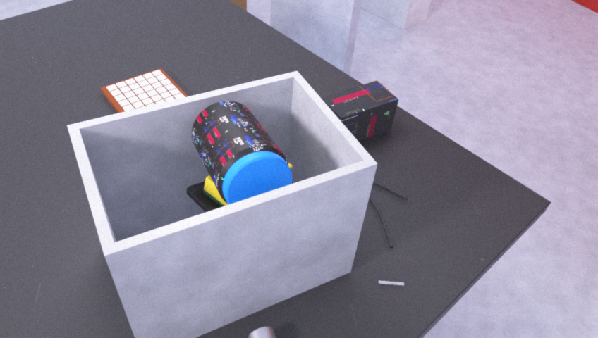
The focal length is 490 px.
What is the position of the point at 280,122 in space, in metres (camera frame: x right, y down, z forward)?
(-0.027, -0.068, 0.713)

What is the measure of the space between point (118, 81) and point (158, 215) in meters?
0.41

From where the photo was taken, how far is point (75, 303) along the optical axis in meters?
0.65

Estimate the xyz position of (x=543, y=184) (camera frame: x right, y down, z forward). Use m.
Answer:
(0.938, 0.058, 1.884)

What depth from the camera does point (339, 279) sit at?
701mm

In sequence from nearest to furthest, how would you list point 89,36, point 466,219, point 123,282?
1. point 123,282
2. point 466,219
3. point 89,36

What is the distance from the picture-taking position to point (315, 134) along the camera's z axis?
0.66 metres

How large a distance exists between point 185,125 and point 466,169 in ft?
1.69

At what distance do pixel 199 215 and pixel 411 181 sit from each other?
468mm

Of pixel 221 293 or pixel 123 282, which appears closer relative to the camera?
pixel 123 282

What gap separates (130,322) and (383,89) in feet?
1.97

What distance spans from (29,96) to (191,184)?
1.521 ft

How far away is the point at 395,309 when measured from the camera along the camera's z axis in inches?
26.49

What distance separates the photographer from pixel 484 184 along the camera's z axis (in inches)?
33.69

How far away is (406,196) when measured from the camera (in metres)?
0.82

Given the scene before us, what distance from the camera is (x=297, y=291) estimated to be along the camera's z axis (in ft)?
2.21

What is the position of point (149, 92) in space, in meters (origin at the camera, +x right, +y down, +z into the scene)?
(-0.290, -0.149, 0.953)

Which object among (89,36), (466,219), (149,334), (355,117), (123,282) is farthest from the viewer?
(89,36)

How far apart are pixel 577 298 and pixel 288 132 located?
4.180ft

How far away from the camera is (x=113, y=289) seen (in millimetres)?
667

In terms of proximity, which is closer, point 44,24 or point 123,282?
point 123,282

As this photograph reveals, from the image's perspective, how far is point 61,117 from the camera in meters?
0.91
